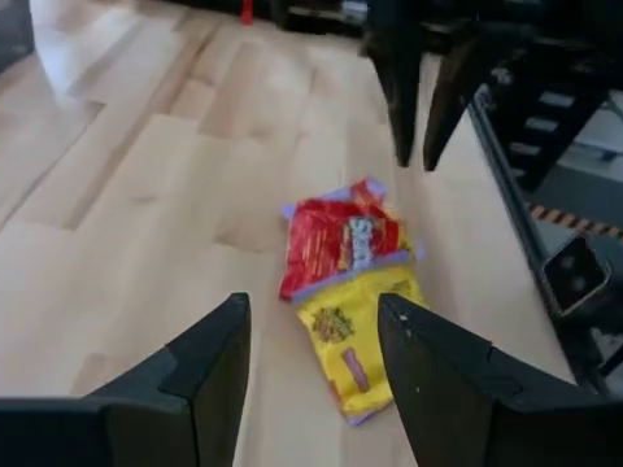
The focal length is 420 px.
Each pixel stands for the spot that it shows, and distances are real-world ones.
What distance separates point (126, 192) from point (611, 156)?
2.701 metres

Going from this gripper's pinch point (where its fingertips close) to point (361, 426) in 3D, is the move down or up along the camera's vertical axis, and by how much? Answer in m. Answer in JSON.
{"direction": "down", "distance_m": 0.077}

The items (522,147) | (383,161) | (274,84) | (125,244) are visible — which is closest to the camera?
(125,244)

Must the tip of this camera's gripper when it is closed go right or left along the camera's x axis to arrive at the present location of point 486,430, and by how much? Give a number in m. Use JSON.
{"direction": "right", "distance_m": 0.024}

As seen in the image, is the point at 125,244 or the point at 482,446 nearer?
the point at 482,446

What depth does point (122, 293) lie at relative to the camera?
235 mm

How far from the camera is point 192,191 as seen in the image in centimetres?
30.7

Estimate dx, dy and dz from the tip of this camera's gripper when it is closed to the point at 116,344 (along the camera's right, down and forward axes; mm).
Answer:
(-104, 38, 103)

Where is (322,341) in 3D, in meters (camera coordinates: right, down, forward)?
(0.005, 0.058, 0.226)

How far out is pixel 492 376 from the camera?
66 mm

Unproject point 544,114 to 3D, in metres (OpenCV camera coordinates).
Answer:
(0.334, -0.171, 0.632)

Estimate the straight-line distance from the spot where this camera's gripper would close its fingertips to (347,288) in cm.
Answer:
13.9

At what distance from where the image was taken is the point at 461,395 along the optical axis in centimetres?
6.8

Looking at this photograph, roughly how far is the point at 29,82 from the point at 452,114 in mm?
367

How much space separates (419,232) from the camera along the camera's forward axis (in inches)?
12.85

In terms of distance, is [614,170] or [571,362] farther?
[614,170]

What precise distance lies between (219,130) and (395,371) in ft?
1.040

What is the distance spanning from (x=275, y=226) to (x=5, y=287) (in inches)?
6.66

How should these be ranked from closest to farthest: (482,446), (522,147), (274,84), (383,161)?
(482,446), (383,161), (274,84), (522,147)

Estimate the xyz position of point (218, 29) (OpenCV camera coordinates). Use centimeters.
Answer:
(-11.8, -25.9, 52.5)

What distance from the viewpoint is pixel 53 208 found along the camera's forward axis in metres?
0.268

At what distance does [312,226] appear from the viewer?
0.892 feet

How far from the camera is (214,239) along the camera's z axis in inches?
10.97

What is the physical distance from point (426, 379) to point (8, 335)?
218 mm

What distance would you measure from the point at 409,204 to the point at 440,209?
2.6 centimetres

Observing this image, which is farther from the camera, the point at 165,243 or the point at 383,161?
the point at 383,161

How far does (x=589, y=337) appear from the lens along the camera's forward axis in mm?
274
